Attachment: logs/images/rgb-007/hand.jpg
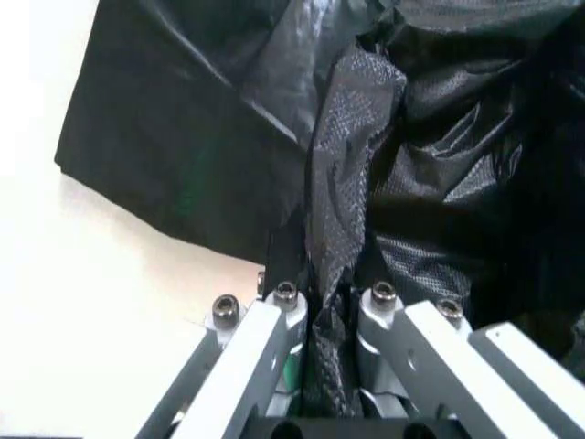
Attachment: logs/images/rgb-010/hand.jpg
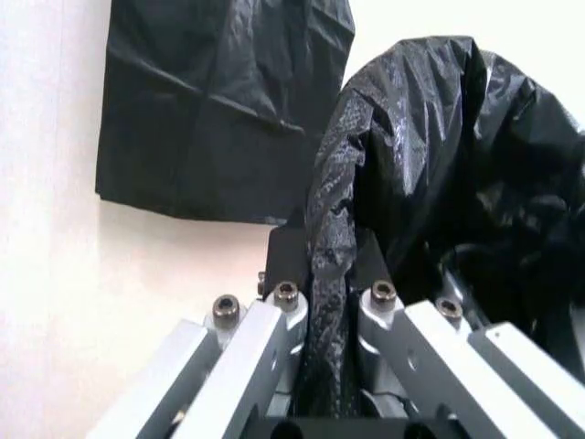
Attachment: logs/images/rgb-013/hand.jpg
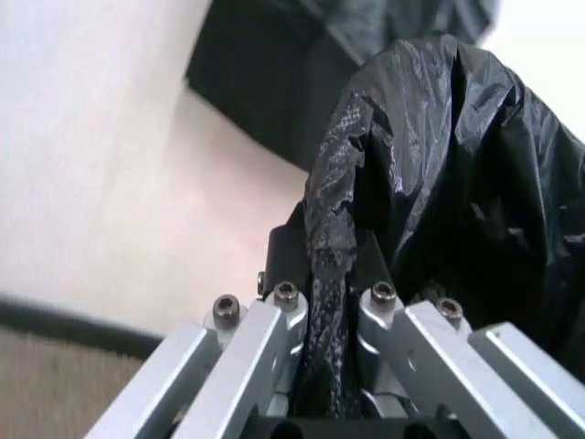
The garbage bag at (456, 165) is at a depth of 5.6 inches.
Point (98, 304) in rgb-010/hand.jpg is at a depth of 16.2 inches.
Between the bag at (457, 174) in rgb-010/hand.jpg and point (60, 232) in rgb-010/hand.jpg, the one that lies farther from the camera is point (60, 232) in rgb-010/hand.jpg.
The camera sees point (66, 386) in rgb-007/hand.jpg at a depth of 15.2 inches.
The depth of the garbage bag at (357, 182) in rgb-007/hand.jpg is 4.1 inches.
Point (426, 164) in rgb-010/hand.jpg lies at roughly 5.4 inches from the camera.
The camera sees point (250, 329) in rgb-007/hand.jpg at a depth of 3.0 inches.
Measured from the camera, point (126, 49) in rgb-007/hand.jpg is 8.4 inches away.
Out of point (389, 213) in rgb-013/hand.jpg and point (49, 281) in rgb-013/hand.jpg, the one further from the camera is point (49, 281) in rgb-013/hand.jpg.
